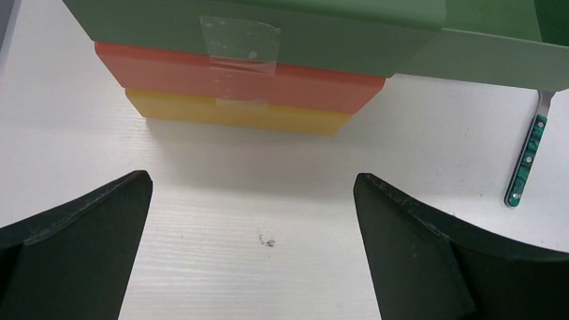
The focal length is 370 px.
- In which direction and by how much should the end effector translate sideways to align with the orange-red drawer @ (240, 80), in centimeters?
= left: 1.2
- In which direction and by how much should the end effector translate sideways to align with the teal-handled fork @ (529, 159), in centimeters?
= right: 29.2
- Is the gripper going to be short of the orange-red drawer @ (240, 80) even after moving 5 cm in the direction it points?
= yes
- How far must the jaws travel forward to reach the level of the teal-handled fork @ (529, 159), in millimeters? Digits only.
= 151
